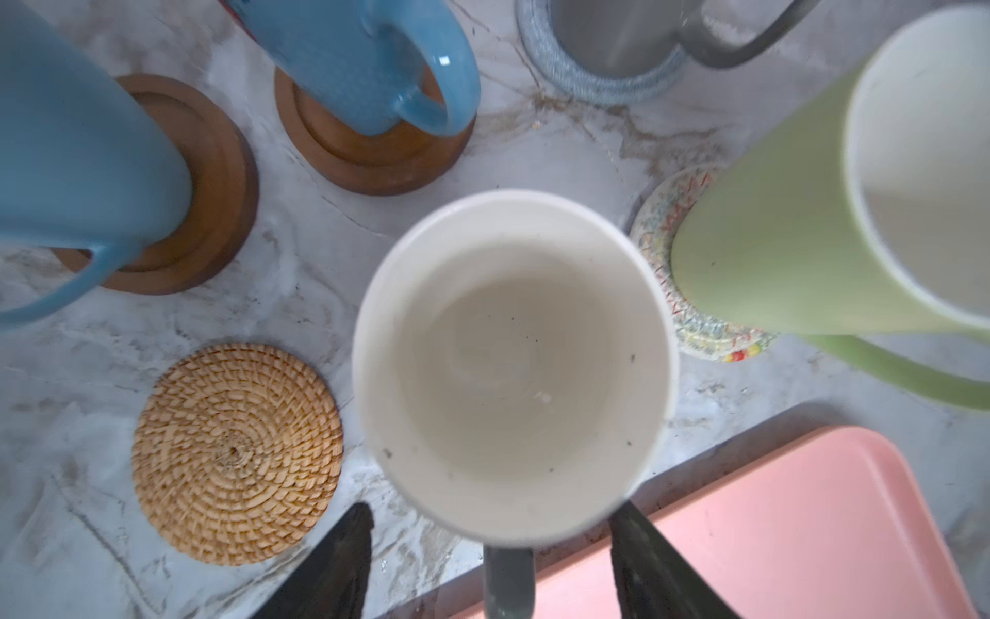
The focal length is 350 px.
Question: If I'm looking through this camera, how far away is the light blue mug at [343, 58] (mm)? Digits only.
Answer: 116

Question: In three-dimensional space, how far apart are the brown wooden disc at [375, 150] and the rattan coaster at [236, 455] (mm)? Digits only.
Answer: 157

Question: In this picture, how far from the camera is the rattan coaster at [236, 455] (mm)? Digits only.
Answer: 169

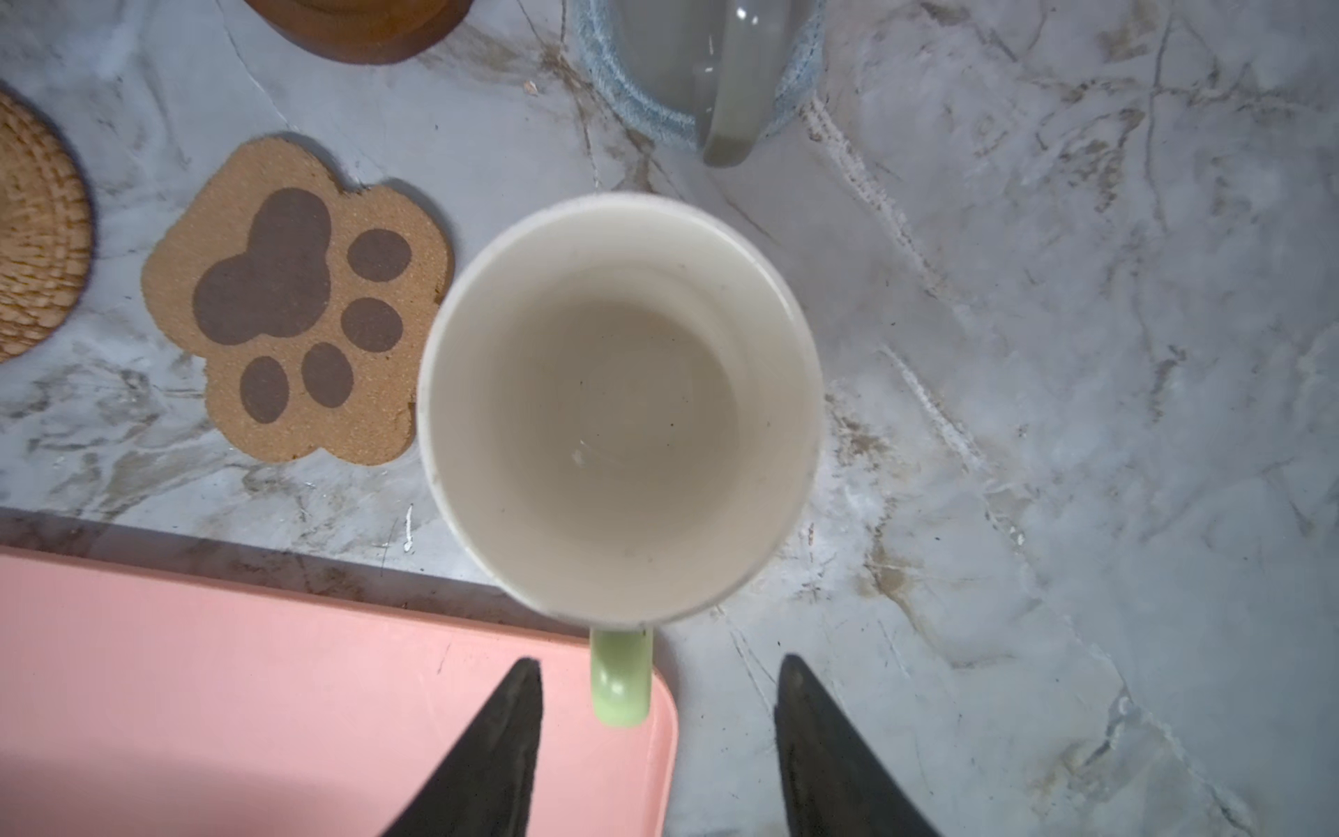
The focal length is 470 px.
Question: If I'm looking through this camera, how far away is the light green cup at [619, 406] (mm)? Digits only.
Answer: 192

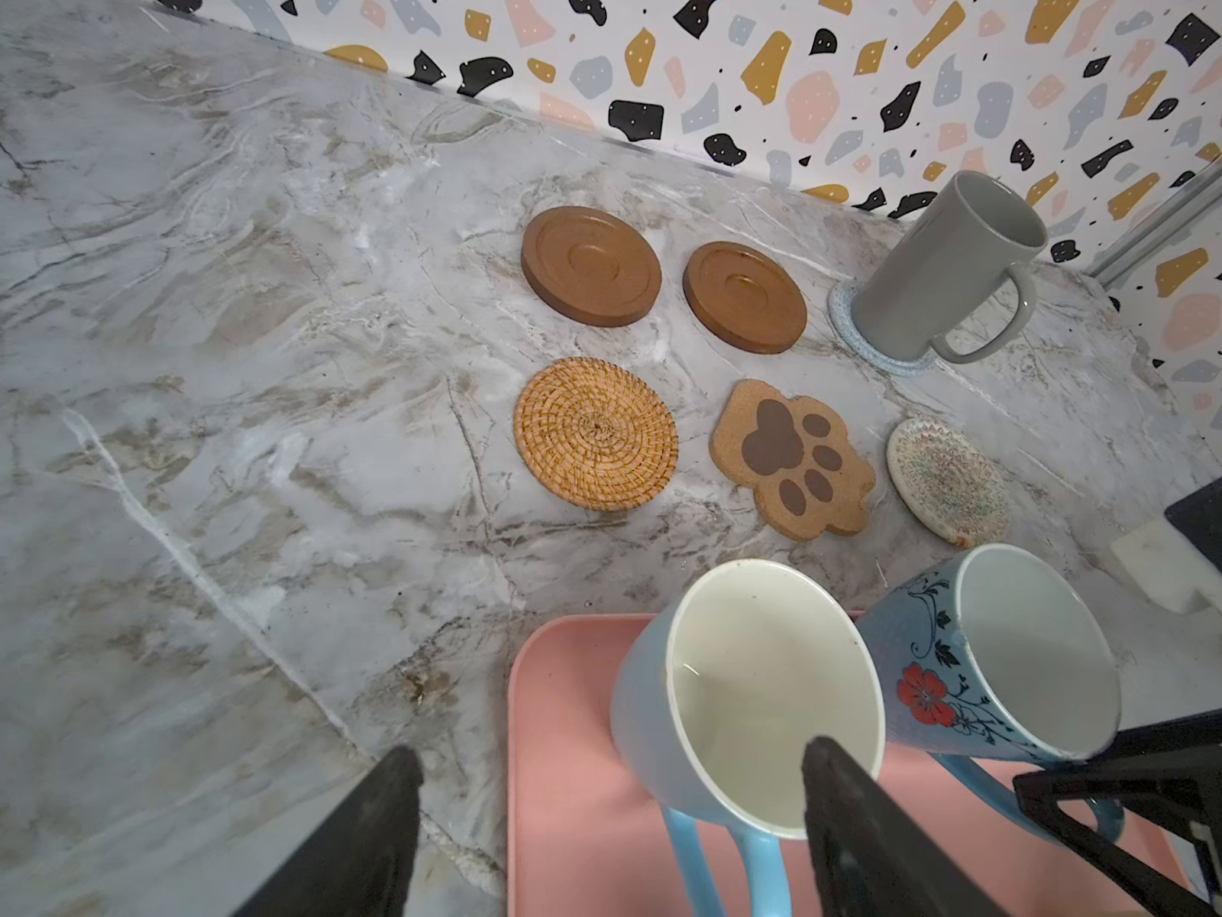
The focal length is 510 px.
Question: If I'm looking through this camera, how far away is the pale blue coaster at [850, 328] (mm)? Digits only.
Answer: 449

